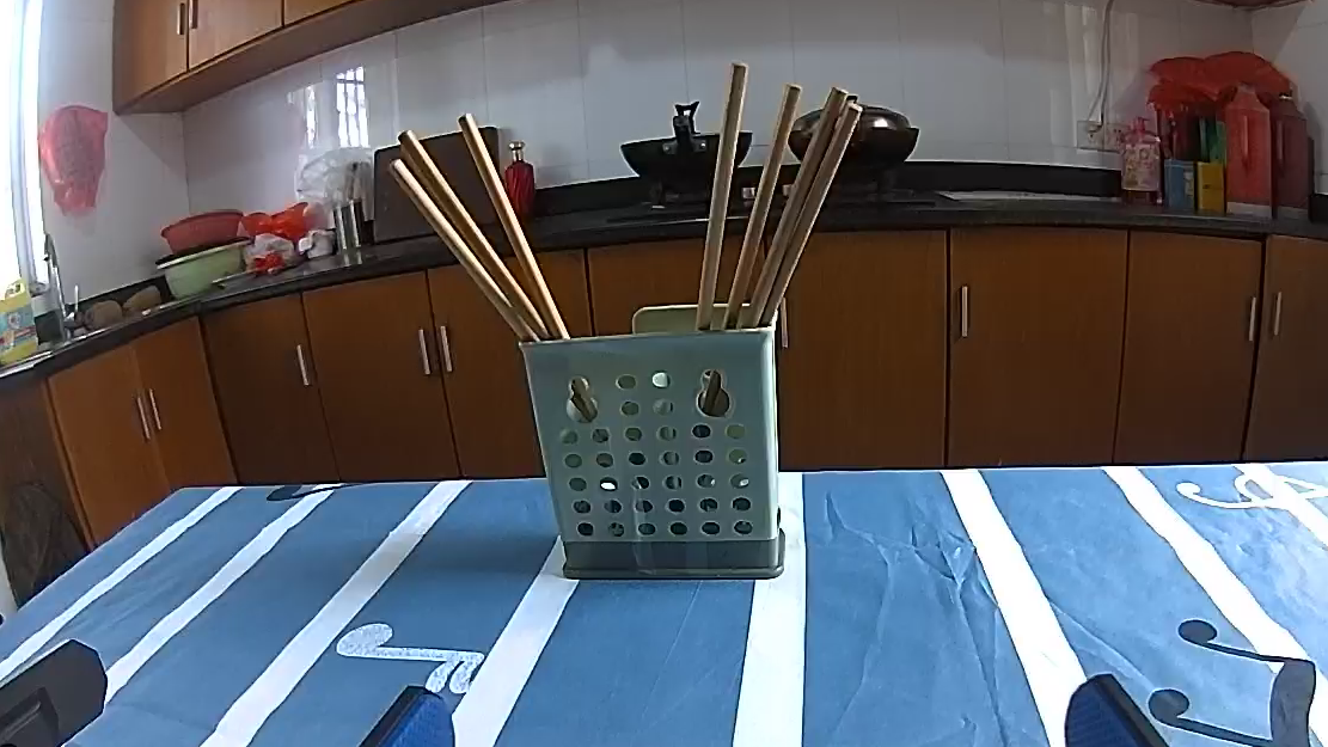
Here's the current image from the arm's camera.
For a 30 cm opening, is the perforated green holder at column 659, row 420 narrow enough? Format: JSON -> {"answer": true}
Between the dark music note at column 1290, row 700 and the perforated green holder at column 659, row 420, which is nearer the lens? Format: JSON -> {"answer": "dark music note"}
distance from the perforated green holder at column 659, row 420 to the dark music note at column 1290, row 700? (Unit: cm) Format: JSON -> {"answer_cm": 35.3}
